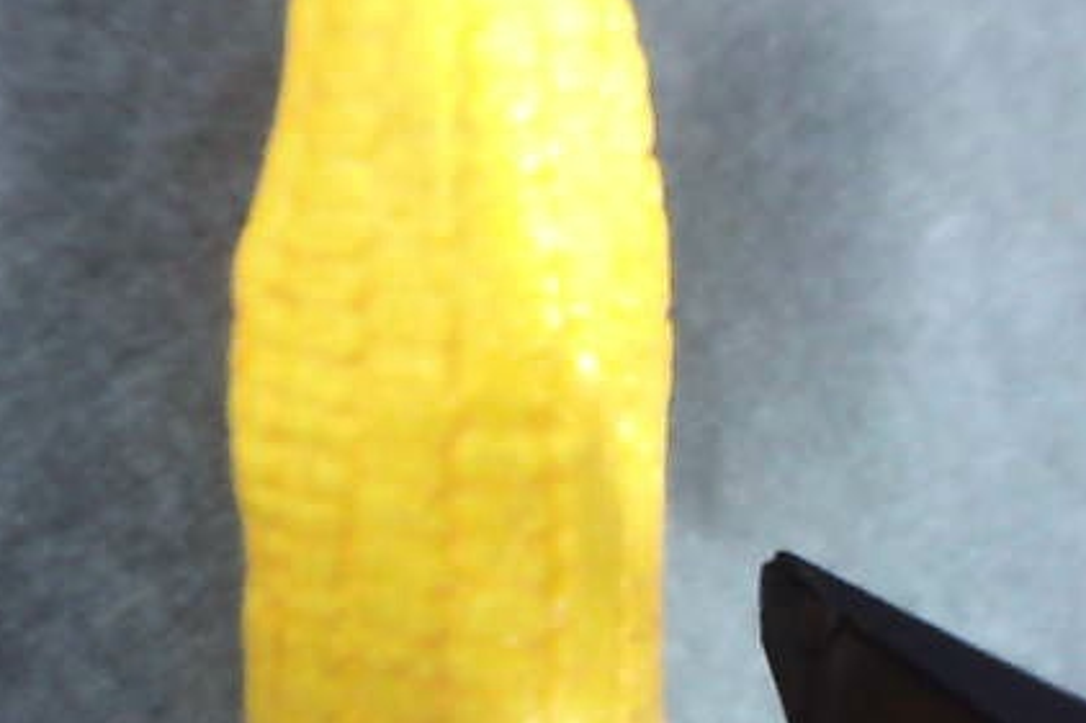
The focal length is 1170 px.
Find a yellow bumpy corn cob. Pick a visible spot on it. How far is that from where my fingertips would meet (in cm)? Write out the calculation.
Where the fingertips would meet: pixel (371, 597), depth ~ 13.3 cm
Yellow bumpy corn cob: pixel (451, 340), depth ~ 10.2 cm
Forward = object depth - fingertip depth = 10.2 - 13.3 = -3.1 cm
Right of the fingertips ~ 0.7 cm
Down from the fingertips ~ -2.9 cm
Straight-line distance = sqrt(forward**2 + right**2 + down**2) = sqrt((-3.1)**2 + 0.7**2 + (-2.9)**2) = 4.3 cm
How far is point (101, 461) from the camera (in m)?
0.15
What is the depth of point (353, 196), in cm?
10.4
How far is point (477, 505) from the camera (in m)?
0.10
